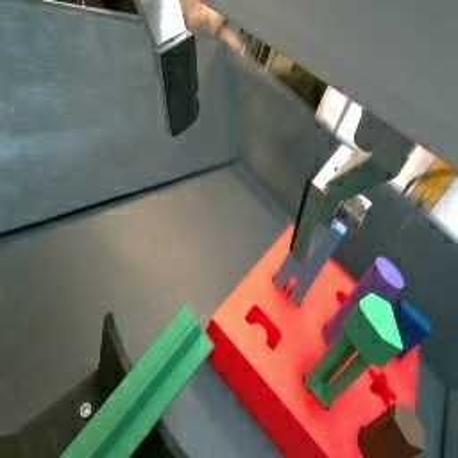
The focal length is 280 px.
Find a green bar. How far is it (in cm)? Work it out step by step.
Position in the image: (152, 385)
Edges: (123, 381), (161, 413)
Apparent span = sqrt((161 - 123)^2 + (413 - 381)^2) = 50 px
Real span ≈ 3.5 cm
Depth = focal length * real span / apparent span = 280 * 3.5 / 50 = 19.6 cm
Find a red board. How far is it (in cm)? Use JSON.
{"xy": [251, 349], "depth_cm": 29.8}
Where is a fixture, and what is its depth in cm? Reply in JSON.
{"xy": [294, 326], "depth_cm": 34.0}
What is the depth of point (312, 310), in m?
0.369
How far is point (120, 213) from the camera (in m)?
0.409
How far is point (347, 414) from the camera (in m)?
0.297
